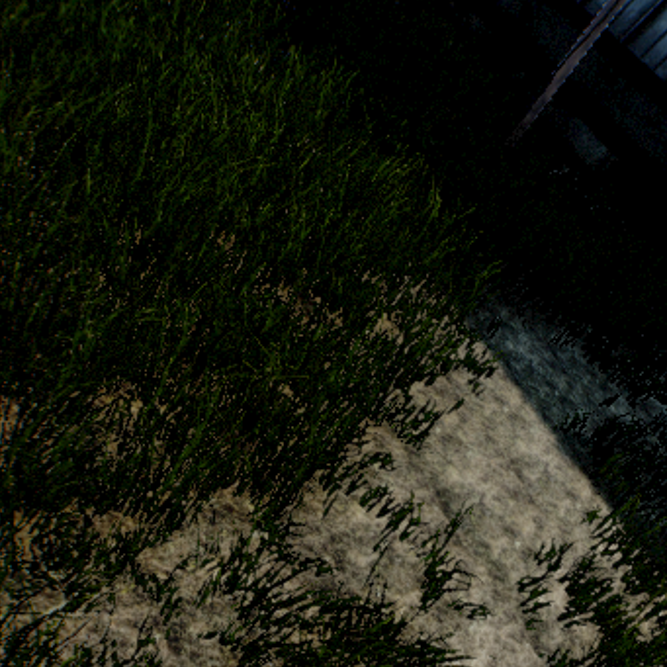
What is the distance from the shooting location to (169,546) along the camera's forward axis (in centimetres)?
297

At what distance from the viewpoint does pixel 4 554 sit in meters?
2.62

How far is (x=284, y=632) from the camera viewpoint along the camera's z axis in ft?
9.07

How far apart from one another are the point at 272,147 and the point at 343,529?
127 inches

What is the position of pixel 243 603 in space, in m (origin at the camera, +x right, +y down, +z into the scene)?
(-0.42, 1.30, 2.94)

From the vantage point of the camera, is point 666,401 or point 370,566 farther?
point 666,401

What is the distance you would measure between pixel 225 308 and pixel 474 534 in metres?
2.18

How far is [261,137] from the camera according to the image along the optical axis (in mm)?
5813

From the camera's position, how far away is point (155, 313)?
340 cm

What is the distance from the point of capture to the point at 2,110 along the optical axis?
4150 millimetres

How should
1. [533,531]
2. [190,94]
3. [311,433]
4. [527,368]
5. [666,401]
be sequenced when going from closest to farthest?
[311,433] → [533,531] → [190,94] → [527,368] → [666,401]

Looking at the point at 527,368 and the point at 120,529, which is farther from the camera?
the point at 527,368

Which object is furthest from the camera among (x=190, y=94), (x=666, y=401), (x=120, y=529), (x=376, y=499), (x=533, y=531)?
(x=666, y=401)

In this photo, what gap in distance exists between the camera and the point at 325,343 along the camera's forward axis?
4.46m

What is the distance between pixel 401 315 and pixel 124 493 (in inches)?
114

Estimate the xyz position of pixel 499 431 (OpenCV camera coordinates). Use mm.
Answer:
(1398, 833, 5045)

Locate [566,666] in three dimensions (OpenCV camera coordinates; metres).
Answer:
(1.40, 2.00, 3.47)

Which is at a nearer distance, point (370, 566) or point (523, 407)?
point (370, 566)

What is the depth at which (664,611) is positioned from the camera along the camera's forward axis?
4.48 m

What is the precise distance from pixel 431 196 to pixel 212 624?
493cm

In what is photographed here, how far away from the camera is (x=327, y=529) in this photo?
3.49 metres

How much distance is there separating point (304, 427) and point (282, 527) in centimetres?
60

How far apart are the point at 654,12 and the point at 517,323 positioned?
10205mm
